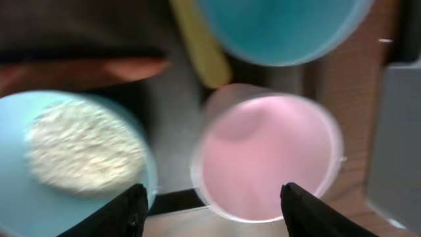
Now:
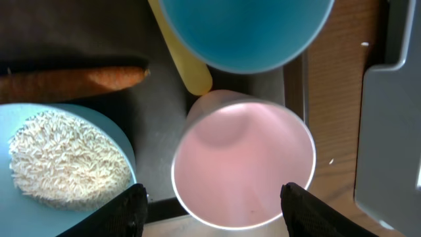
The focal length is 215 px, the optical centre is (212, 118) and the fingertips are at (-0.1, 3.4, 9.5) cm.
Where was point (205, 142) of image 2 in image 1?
[222, 136]
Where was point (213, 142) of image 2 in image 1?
[229, 136]
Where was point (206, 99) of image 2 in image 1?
[225, 93]
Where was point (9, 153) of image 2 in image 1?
[24, 142]
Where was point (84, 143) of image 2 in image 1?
[100, 133]
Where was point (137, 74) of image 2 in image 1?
[155, 66]
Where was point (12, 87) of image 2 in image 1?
[32, 74]
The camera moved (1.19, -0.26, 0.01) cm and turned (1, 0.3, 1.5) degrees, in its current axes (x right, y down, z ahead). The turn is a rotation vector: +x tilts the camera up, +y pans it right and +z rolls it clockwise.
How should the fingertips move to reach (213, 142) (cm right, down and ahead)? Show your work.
In image 1: (229, 136)
Lens distortion: small
With the camera's turn undone = (229, 136) rotated by (-1, -0.3, -1.5) degrees = (228, 139)
Disparity in x = 228 - 213 = 15 px
Pixels from centre = 228 - 212 = 16 px
Depth = (focal length × move right - pixels from centre × move ahead) / disparity = (215 × 1.19 - 16 × 0.01) / 15 = (255.85 - 0.16) / 15 = 255.69 / 15 = 17.0 cm
Right of the camera = (x - centre x) × depth / focal length = (213 - 212) × 17.0 / 215 = 0.1 cm
Down from the camera = (y - centre y) × depth / focal length = (142 - 118) × 17.0 / 215 = 1.9 cm
Offset = (right, down, depth) - fingertips = (0.1, 1.9, 17.0) - (-0.1, 3.4, 9.5) = (0.2, -1.5, 7.5) cm
Between the fingers? no
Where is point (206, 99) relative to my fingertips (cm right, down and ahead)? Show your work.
In image 1: (225, 93)
Lens distortion: small
With the camera's turn undone = (225, 93) rotated by (-1, -0.3, -1.5) degrees = (223, 96)
Disparity in x = 223 - 206 = 17 px
Pixels from centre = 223 - 212 = 11 px
Depth = (focal length × move right - pixels from centre × move ahead) / disparity = (215 × 1.19 - 11 × 0.01) / 17 = (255.85 - 0.11) / 17 = 255.74 / 17 = 15.0 cm
Right of the camera = (x - centre x) × depth / focal length = (206 - 212) × 15.0 / 215 = -0.4 cm
Down from the camera = (y - centre y) × depth / focal length = (99 - 118) × 15.0 / 215 = -1.3 cm
Offset = (right, down, depth) - fingertips = (-0.4, -1.3, 15.0) - (-0.1, 3.4, 9.5) = (-0.3, -4.7, 5.5) cm
Between the fingers? no
